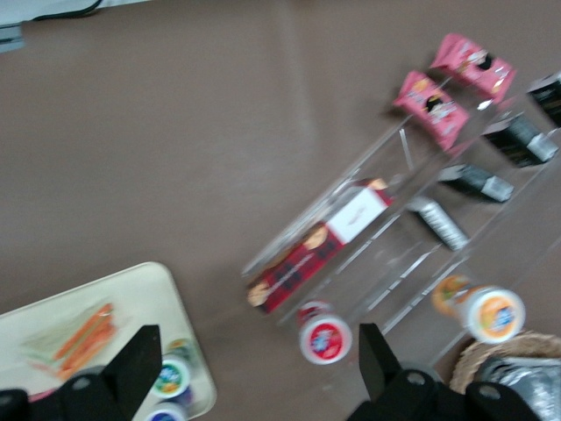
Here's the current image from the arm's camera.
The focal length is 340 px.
Need depth of the red tartan biscuit box at (319,246) from the camera. No need to be exact. 46 centimetres.
From where the camera sits, does the spot at pixel (532,143) lie nearer than the spot at pixel (499,363)? (Y/N) Y.
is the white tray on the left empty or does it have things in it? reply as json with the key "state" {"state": "has things in it"}
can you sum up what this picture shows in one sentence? a robot gripper's black fingers reach over a brownish-grey surface with a clear divided organizer holding small packages, a red tartan box, some small bottles, and a white tray with a wrapped sandwich-like item and more bottles.
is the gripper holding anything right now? no, nothing
